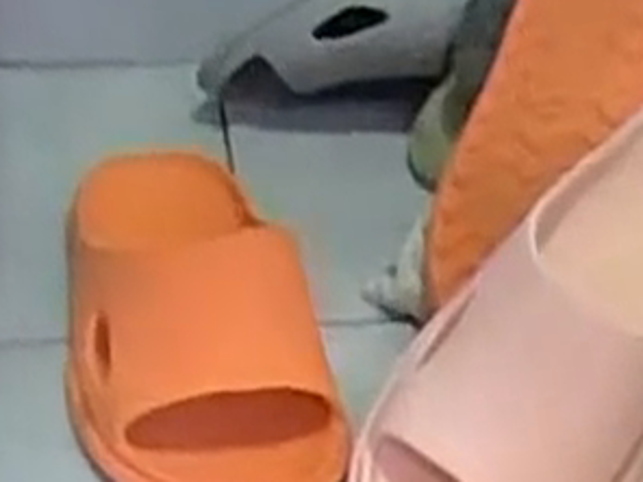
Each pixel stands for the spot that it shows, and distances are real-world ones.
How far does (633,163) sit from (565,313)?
7.9 centimetres

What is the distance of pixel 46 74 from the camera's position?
0.97 meters

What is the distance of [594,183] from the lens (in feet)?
2.19

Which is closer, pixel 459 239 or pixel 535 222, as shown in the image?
pixel 535 222

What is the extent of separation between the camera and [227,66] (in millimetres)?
868

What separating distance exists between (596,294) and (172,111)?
392 mm

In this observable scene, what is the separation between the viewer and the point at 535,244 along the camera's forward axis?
0.65 meters

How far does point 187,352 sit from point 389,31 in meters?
0.25

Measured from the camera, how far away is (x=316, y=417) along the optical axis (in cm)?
66.3

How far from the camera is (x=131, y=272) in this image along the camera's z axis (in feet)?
2.29

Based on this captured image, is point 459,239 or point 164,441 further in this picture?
point 459,239

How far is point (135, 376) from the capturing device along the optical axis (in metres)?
0.72

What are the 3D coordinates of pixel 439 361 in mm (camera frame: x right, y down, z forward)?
(46, 47, 628)

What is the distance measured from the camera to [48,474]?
0.67 meters

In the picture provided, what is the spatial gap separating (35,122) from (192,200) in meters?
0.20

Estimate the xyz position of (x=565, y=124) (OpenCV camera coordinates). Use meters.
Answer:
(0.112, -0.053, 0.741)

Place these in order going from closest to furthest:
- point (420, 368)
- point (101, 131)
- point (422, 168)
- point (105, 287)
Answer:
point (420, 368) < point (105, 287) < point (422, 168) < point (101, 131)

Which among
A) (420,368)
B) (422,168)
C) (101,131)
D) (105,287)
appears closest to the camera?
(420,368)

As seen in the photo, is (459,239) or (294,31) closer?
(459,239)

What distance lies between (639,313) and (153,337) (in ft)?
0.69

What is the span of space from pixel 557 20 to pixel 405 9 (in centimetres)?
12.2

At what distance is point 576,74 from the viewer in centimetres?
74.8

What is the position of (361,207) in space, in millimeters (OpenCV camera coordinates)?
(20, -17, 825)
